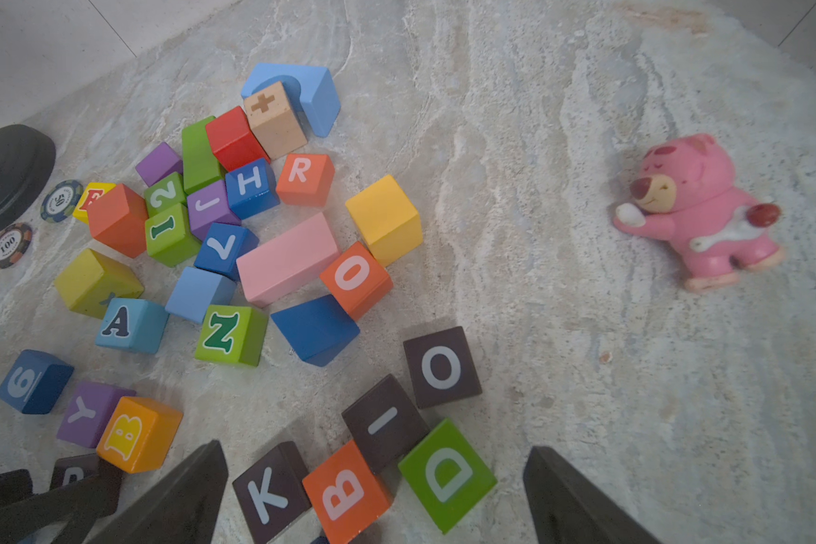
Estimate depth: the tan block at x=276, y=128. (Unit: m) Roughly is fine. 0.22 metres.
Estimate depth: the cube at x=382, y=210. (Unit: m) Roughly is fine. 0.17 metres.
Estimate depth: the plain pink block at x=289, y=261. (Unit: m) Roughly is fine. 0.19 metres.
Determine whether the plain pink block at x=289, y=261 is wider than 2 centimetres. Yes
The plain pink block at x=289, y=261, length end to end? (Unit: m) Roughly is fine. Roughly 0.06 metres.
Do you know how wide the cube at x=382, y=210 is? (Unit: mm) About 30 millimetres.
